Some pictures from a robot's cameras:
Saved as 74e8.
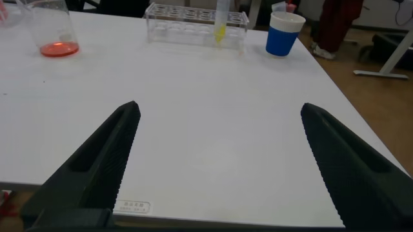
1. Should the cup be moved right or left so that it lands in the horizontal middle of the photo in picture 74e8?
Left
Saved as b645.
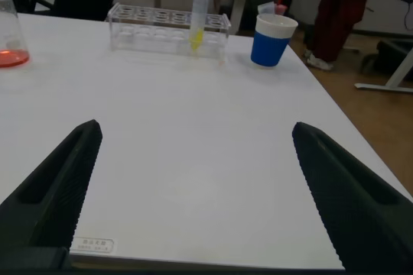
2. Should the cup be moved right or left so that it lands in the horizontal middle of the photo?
Left
